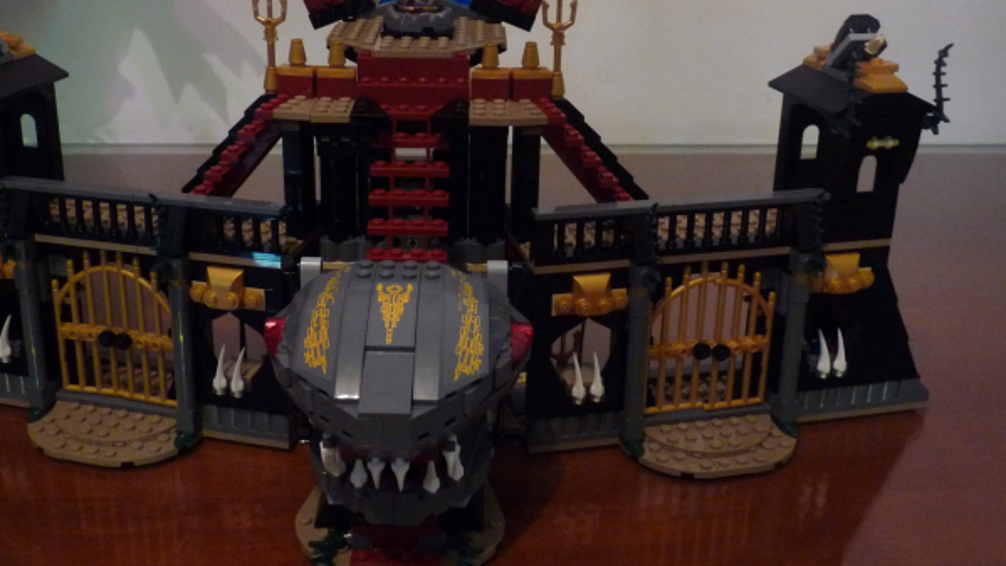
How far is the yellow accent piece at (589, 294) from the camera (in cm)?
41.8
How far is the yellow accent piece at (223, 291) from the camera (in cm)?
42.8
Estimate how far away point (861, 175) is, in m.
0.43
